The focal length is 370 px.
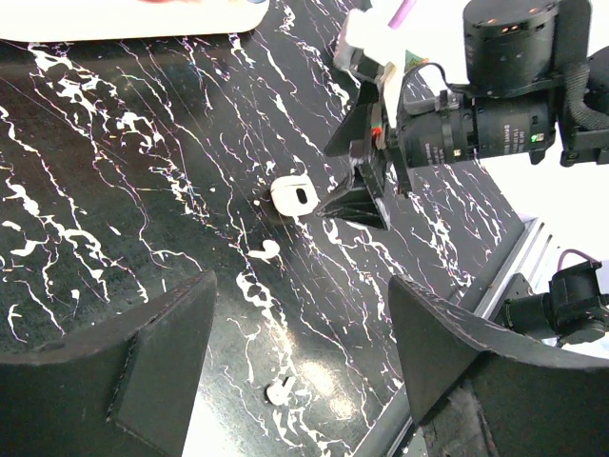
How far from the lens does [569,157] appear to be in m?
0.27

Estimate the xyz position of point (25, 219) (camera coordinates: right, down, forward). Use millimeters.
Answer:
(-213, -10, 278)

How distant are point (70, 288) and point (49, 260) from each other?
26 millimetres

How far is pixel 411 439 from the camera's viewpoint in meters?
0.39

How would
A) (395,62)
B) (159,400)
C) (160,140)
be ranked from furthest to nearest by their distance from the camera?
(160,140), (395,62), (159,400)

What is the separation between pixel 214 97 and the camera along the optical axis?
1.387 feet

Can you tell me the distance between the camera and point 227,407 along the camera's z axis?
30.5cm

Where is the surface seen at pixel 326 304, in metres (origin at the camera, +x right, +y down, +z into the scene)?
(0.023, 0.077, 0.399)

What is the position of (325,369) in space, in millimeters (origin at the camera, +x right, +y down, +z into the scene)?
(20, 137, 368)

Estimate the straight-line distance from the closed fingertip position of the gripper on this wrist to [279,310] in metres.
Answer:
0.22

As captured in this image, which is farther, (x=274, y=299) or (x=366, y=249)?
(x=366, y=249)

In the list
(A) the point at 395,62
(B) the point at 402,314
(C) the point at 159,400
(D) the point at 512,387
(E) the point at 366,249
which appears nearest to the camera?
(D) the point at 512,387

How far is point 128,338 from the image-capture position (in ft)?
0.26

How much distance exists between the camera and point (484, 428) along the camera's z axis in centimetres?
7.1

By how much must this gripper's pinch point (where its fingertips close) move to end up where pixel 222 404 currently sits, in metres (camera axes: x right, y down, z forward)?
(-0.067, 0.123, 0.155)

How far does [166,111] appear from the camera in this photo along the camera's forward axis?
0.38 metres

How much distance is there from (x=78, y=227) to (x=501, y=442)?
31.9cm

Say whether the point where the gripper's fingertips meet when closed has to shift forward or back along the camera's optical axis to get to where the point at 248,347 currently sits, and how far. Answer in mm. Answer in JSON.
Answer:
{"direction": "forward", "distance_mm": 185}

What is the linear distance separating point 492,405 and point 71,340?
0.09 m

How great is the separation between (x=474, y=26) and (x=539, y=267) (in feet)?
1.95

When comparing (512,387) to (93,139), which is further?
(93,139)

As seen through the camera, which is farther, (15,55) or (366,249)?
(366,249)

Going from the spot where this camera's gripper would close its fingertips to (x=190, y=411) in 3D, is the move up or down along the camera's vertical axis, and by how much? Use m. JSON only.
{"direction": "down", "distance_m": 0.039}

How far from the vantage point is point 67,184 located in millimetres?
303

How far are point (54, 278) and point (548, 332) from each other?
581 millimetres

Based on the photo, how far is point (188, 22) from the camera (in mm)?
412

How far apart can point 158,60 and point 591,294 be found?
1.893ft
